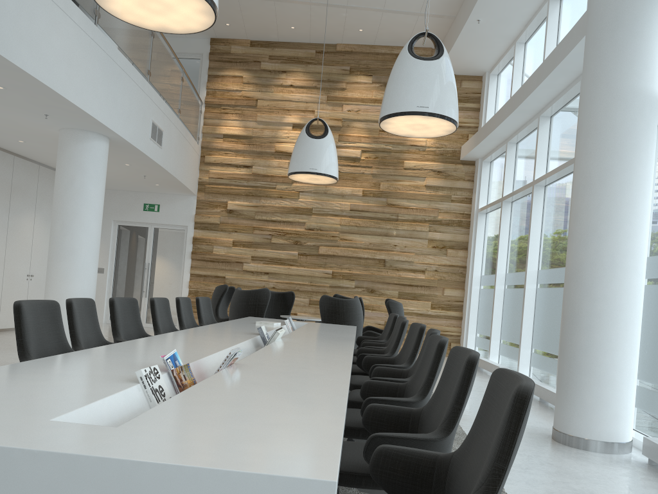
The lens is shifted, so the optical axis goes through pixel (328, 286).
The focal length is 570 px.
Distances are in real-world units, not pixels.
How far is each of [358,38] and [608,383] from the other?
9.83 metres

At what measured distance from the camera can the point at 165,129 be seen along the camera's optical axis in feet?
32.6

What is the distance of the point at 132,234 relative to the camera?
43.4 feet

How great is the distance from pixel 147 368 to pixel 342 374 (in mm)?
1111

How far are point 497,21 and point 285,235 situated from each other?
5.92 meters

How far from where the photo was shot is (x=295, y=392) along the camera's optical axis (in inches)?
95.8

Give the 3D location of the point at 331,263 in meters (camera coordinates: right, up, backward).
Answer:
(0.06, 0.51, -12.65)

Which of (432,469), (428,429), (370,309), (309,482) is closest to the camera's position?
(309,482)

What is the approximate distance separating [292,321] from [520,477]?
12.8ft

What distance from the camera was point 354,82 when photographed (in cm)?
1268

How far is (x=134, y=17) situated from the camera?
167 inches

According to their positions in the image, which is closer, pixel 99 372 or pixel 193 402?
pixel 193 402

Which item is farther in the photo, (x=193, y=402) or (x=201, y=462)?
(x=193, y=402)

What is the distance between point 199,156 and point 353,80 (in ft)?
12.6

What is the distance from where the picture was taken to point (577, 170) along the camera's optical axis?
5.25m

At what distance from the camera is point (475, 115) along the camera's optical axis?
12.4m

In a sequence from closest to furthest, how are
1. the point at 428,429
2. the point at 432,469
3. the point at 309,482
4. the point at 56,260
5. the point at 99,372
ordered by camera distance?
the point at 309,482 → the point at 432,469 → the point at 99,372 → the point at 428,429 → the point at 56,260

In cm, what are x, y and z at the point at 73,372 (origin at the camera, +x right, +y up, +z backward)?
(-110, -37, -245)

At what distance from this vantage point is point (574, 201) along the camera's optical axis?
5.27 m

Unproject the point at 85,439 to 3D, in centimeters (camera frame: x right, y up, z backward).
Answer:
(-64, -40, -150)

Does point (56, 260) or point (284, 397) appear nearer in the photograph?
point (284, 397)

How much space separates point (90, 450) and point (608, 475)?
4.03m

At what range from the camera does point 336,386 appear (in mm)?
2672
